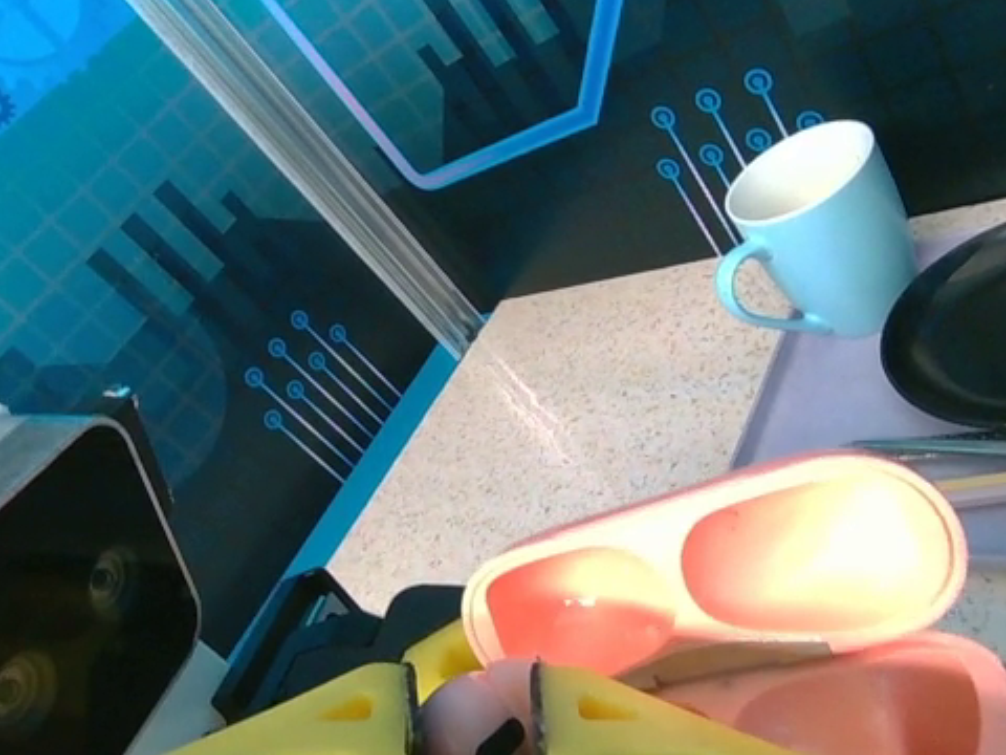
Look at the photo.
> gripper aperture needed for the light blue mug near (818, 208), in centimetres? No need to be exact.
10 cm.
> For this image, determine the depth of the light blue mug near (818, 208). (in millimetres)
419 mm.
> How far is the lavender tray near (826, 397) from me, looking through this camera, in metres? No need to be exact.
0.47 m.
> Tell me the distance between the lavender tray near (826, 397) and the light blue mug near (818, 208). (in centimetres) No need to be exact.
11 cm.
